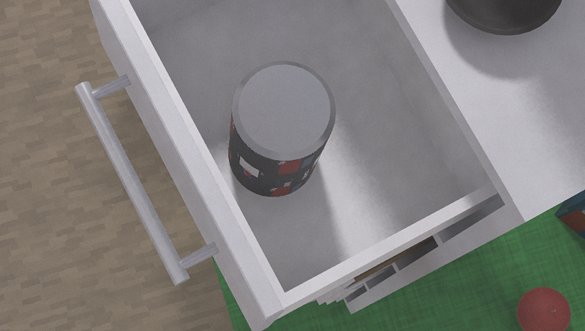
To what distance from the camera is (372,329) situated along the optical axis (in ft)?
3.937

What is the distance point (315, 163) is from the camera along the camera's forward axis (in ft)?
2.118

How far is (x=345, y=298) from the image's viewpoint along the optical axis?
119.1 centimetres

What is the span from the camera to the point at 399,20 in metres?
0.575

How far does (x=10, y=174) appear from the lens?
2089mm

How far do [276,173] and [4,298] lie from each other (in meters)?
1.561

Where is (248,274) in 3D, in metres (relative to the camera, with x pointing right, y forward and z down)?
(-0.025, 0.536, 0.063)

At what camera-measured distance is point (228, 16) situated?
0.729m

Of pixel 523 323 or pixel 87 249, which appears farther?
pixel 87 249

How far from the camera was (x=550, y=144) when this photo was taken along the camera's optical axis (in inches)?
21.76

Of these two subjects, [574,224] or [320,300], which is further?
[574,224]

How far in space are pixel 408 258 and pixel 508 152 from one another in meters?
0.334

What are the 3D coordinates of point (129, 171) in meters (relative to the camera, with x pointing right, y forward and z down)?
(-0.107, 0.614, 0.004)

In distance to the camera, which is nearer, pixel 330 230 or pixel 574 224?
pixel 330 230

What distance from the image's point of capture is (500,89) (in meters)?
0.558

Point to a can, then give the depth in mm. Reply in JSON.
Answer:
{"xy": [279, 127], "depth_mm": 584}

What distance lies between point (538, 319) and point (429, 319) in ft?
0.449

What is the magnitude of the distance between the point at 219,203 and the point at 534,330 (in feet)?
2.426
